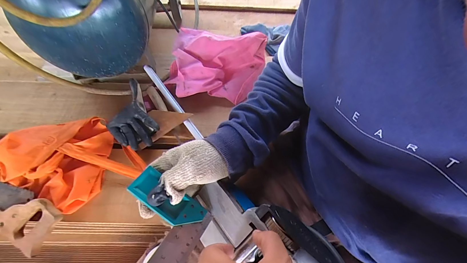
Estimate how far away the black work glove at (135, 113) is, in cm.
59.3
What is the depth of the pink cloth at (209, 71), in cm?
66.2
